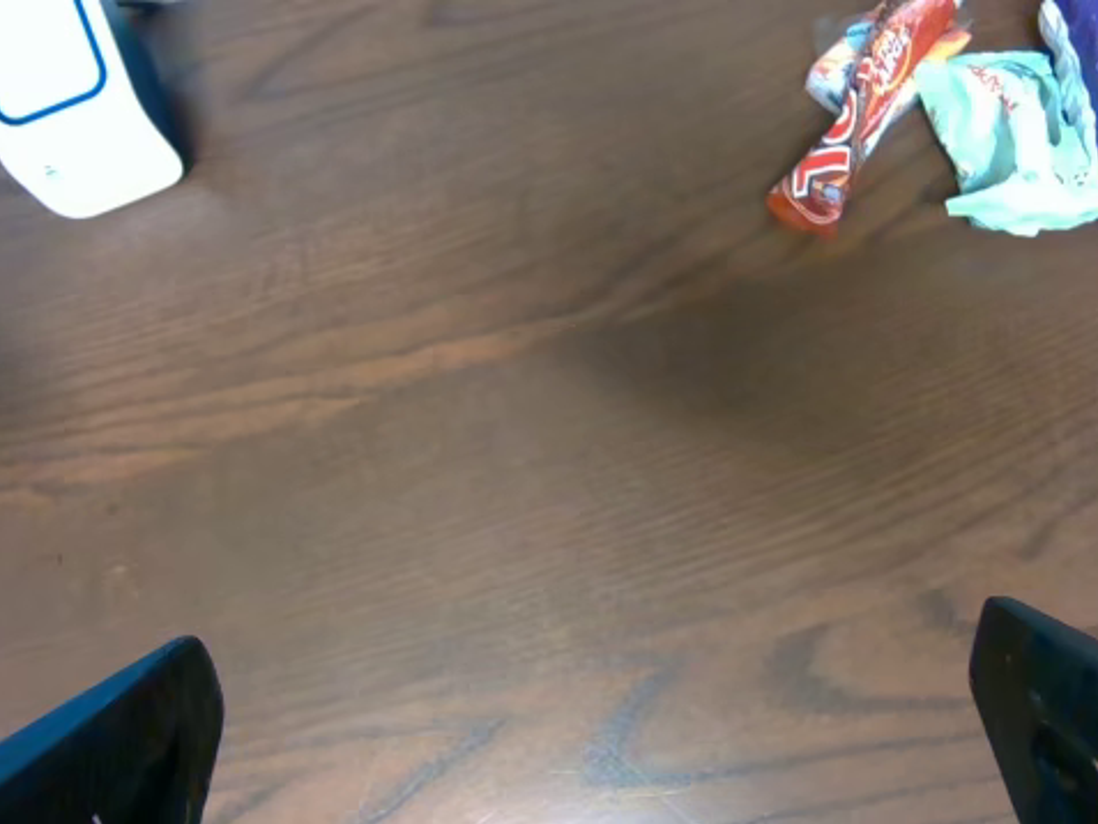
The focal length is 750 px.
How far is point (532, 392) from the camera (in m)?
0.41
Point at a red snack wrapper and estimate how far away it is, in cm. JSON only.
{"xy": [806, 196], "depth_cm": 39.6}
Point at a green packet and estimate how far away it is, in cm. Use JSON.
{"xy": [1023, 157], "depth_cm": 36.6}
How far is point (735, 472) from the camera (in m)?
0.38
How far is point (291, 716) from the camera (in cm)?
36.8
